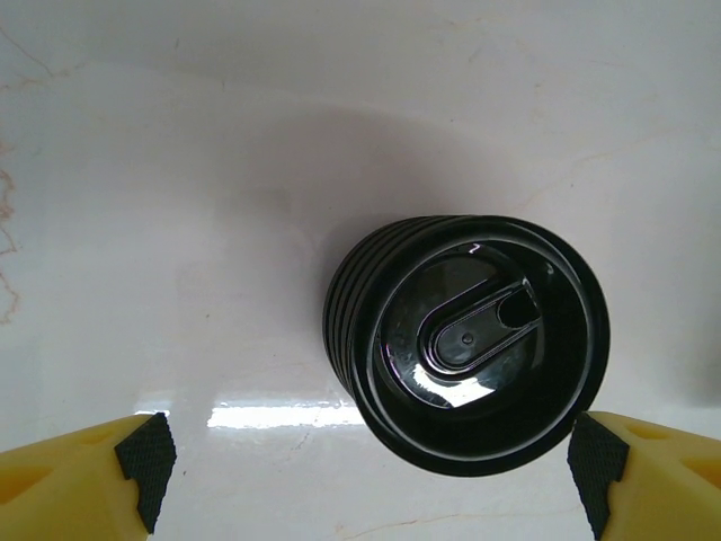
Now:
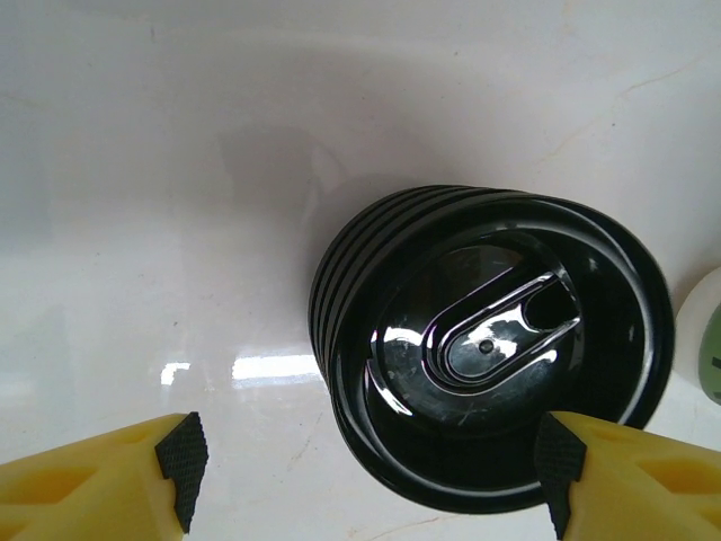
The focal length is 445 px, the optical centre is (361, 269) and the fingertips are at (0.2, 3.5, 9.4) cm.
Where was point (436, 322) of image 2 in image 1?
[429, 318]
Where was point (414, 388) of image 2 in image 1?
[409, 372]
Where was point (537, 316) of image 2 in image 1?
[508, 316]
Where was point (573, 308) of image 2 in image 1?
[536, 311]
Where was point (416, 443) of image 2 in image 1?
[413, 419]
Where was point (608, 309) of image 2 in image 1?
[562, 313]
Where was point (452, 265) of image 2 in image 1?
[442, 273]
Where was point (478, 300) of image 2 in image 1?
[461, 302]
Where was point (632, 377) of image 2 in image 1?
[579, 367]
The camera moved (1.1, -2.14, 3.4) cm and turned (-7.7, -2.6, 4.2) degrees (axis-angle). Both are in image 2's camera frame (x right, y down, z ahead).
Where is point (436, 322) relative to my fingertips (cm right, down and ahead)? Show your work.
Same point in image 1: (429, 318)
Lens distortion: small
Without the rotation = (429, 318) rotated by (7.7, 2.6, -4.2) degrees = (451, 252)
Disparity in y = 252 - 322 = -70 px
Pixels from centre = 252 - 269 = -17 px
Depth = (focal length * move down - pixels from centre * move ahead) / disparity = (445 * (-2.14) - (-17) * 3.4) / (-70) = (-952.3 - (-57.8)) / (-70) = -894.5 / (-70) = 12.8 cm
Right of the camera = (x - centre x) * depth / focal length = (436 - 361) * 12.8 / 445 = 2.2 cm
Down from the camera = (y - centre y) * depth / focal length = (322 - 269) * 12.8 / 445 = 1.5 cm
Offset = (right, down, depth) - fingertips = (2.2, 1.5, 12.8) - (0.2, 3.5, 9.4) = (2.0, -2.0, 3.4) cm
Would the fingertips close on that exact spot? no
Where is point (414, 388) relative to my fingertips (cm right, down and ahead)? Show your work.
Same point in image 1: (409, 372)
Lens distortion: small
Without the rotation = (409, 372) rotated by (7.7, 2.6, -4.2) degrees = (433, 307)
Disparity in y = 307 - 388 = -81 px
Pixels from centre = 307 - 269 = 38 px
Depth = (focal length * move down - pixels from centre * move ahead) / disparity = (445 * (-2.14) - 38 * 3.4) / (-81) = (-952.3 - 129.2) / (-81) = -1081.5 / (-81) = 13.4 cm
Right of the camera = (x - centre x) * depth / focal length = (414 - 361) * 13.4 / 445 = 1.6 cm
Down from the camera = (y - centre y) * depth / focal length = (388 - 269) * 13.4 / 445 = 3.6 cm
Offset = (right, down, depth) - fingertips = (1.6, 3.6, 13.4) - (0.2, 3.5, 9.4) = (1.4, 0.1, 4.0) cm
Would the fingertips close on that exact spot? no
